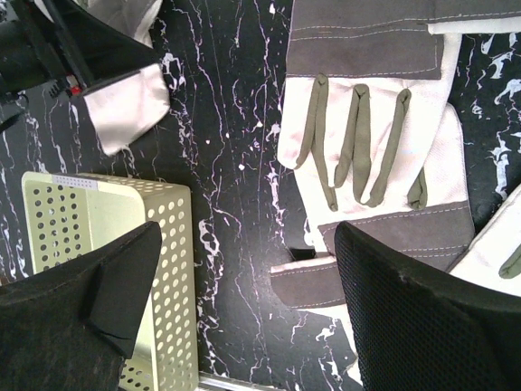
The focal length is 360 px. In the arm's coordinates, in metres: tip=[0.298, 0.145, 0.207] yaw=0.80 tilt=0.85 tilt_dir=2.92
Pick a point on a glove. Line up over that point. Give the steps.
Glove: pixel (503, 261)
Where the gripper would land: (355, 178)
Error right in the picture ≈ 0.108 m
Error up in the picture ≈ -0.054 m
Picture right, in the arm's axes = (cos(yaw), sin(yaw)) = (cos(0.80), sin(0.80)) = (0.697, 0.717)
Picture up, in the arm's axes = (-sin(yaw), cos(yaw)) = (-0.717, 0.697)
Move = error right × picture right + error up × picture up = 0.108 × (0.697, 0.717) + (-0.054) × (-0.717, 0.697) = (0.114, 0.040) m
Target = tip + move = (0.298, 0.145) + (0.114, 0.040) = (0.412, 0.185) m
Length of the move = √(0.114² + 0.040²) = 0.121 m
Lined up already (within 0.02 m)? 0.121 ≥ 0.02, so no
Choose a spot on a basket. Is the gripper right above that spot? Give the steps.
Basket: pixel (79, 213)
Where the gripper would land: (355, 178)
Error right in the picture ≈ -0.380 m
Error up in the picture ≈ -0.082 m
Picture right, in the arm's axes = (cos(yaw), sin(yaw)) = (cos(0.80), sin(0.80)) = (0.697, 0.717)
Picture up, in the arm's axes = (-sin(yaw), cos(yaw)) = (-0.717, 0.697)
Move = error right × picture right + error up × picture up = -0.380 × (0.697, 0.717) + (-0.082) × (-0.717, 0.697) = (-0.206, -0.330) m
Target = tip + move = (0.298, 0.145) + (-0.206, -0.330) = (0.092, -0.185) m
Length of the move = √((-0.206)² + (-0.330)²) = 0.389 m
Lined up (within 0.02 m)? 0.389 ≥ 0.02, so no
